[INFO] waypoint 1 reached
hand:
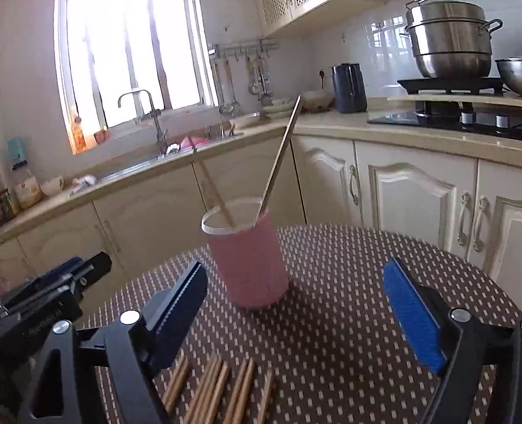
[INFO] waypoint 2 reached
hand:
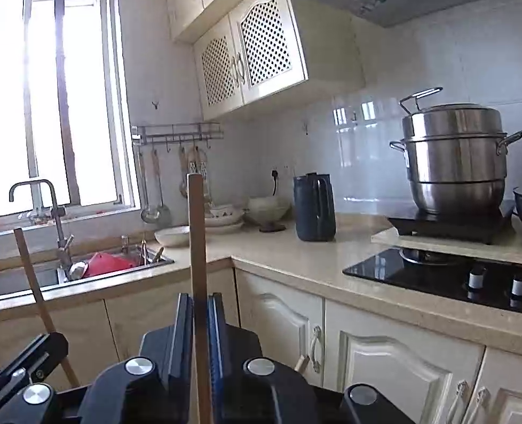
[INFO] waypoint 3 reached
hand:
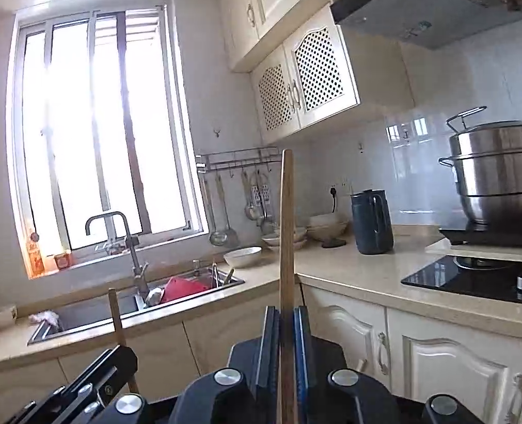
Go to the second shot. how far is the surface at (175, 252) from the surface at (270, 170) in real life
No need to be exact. 0.79 m.
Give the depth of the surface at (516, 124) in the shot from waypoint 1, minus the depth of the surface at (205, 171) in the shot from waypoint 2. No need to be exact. -1.23 m.
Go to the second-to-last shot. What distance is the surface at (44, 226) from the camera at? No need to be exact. 1.19 m.
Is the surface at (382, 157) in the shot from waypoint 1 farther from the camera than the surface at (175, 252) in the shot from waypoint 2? No.
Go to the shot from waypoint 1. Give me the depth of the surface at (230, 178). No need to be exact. 1.08 m.
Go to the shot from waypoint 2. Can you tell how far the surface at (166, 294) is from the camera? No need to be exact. 0.95 m.
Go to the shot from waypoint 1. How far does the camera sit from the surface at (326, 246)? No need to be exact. 0.40 m.
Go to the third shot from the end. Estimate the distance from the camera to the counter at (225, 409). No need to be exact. 0.20 m.
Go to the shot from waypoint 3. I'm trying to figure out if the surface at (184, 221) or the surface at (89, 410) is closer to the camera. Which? The surface at (89, 410).
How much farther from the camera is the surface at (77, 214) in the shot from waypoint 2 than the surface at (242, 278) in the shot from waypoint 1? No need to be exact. 1.06 m.
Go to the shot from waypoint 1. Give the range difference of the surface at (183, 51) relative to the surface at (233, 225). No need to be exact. 1.08 m.
